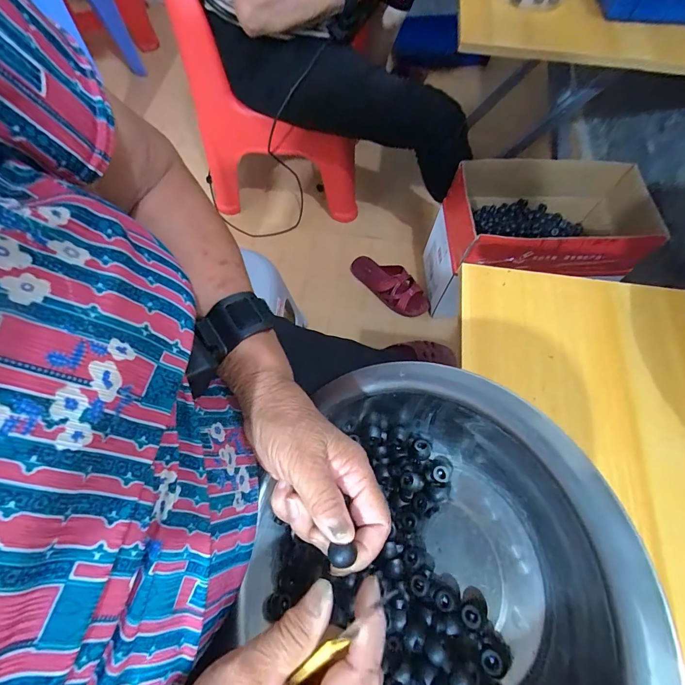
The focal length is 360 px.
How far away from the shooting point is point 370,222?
1078mm

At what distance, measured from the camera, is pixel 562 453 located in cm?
20.2

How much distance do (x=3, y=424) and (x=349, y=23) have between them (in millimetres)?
879

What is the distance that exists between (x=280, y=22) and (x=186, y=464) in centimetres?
76.8

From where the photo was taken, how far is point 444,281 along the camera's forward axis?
83.8cm

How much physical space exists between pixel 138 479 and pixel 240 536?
4.68 inches

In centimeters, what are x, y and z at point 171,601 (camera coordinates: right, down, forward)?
(-9.7, 14.7, 20.5)

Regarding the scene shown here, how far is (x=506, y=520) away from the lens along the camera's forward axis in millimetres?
284

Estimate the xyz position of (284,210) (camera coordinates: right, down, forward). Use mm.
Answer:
(-181, -412, 1129)

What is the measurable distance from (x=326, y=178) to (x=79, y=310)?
2.854 feet

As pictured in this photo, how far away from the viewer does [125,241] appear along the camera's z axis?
174 mm

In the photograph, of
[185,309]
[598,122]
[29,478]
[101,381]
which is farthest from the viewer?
[598,122]

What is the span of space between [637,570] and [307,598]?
16.7 centimetres

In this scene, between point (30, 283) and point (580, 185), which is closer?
point (30, 283)

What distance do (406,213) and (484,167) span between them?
1.401 feet

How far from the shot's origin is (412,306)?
92.8 cm

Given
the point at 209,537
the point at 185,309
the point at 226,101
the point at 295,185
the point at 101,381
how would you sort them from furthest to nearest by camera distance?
the point at 295,185, the point at 226,101, the point at 209,537, the point at 185,309, the point at 101,381

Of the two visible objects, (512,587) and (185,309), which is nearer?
(185,309)

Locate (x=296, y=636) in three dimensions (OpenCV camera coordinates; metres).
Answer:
(-0.025, 0.158, 0.194)

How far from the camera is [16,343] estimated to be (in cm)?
13.4

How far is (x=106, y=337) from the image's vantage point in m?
0.16

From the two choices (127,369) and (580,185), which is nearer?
(127,369)

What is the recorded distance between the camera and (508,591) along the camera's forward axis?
0.869ft
